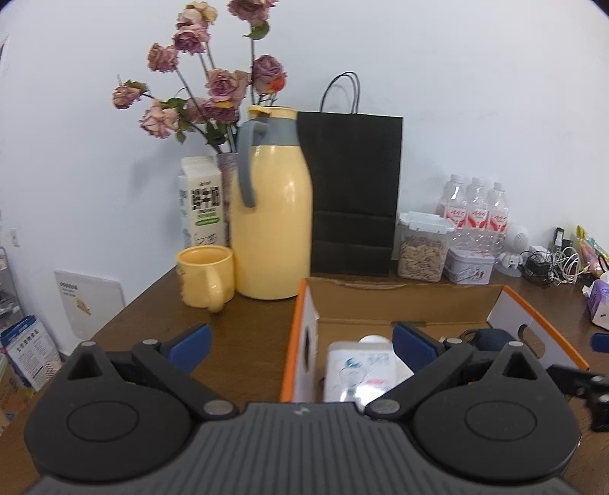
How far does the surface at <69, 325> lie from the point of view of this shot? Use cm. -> 94.1
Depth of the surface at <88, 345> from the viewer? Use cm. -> 7.5
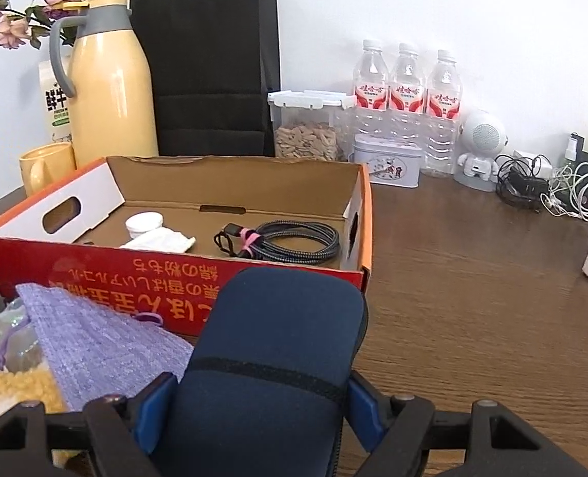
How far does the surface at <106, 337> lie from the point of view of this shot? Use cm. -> 19.5
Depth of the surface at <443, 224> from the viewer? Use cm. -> 45.6
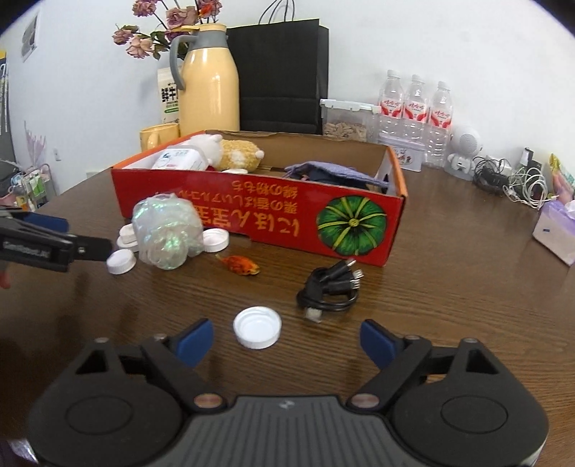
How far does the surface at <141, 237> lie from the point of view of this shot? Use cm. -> 19.6
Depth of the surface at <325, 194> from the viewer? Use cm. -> 20.8
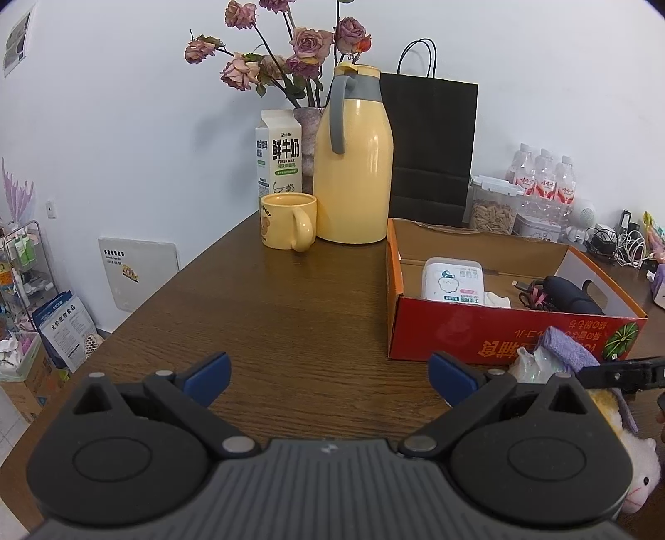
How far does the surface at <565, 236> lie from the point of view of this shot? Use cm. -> 64.6
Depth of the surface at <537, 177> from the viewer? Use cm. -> 59.6
